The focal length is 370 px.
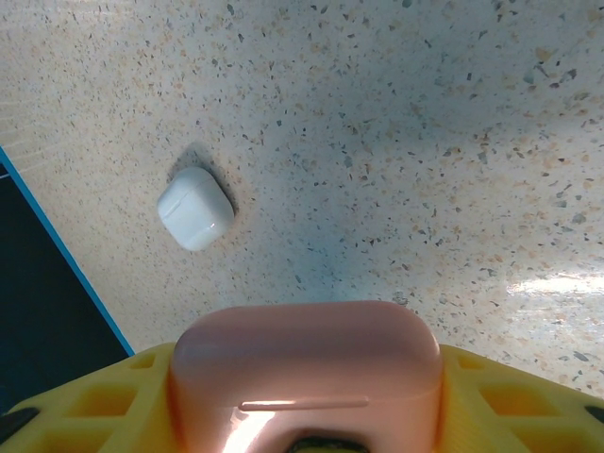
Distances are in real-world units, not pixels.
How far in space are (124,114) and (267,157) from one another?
127mm

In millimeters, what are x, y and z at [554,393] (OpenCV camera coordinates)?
(45, 29, 66)

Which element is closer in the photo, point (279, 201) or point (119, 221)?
point (279, 201)

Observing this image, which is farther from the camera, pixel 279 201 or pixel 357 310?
pixel 279 201

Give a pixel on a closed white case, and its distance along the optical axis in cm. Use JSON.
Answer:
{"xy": [195, 208], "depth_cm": 21.3}

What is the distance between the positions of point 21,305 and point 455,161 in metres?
0.59

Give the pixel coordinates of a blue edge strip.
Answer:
(77, 268)

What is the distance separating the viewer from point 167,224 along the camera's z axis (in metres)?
0.24

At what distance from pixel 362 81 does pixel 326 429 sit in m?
0.12

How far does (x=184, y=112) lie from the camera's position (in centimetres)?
21.1

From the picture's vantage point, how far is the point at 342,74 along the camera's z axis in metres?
0.14

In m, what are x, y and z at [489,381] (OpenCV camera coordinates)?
(0.036, 0.029, 0.071)

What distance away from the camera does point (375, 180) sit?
15.7 cm

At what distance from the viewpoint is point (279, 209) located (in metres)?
0.20

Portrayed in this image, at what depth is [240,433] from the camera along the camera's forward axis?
71mm

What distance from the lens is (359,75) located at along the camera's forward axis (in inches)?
5.51

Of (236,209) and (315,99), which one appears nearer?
(315,99)

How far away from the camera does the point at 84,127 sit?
11.47 inches

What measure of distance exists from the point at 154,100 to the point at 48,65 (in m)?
0.13
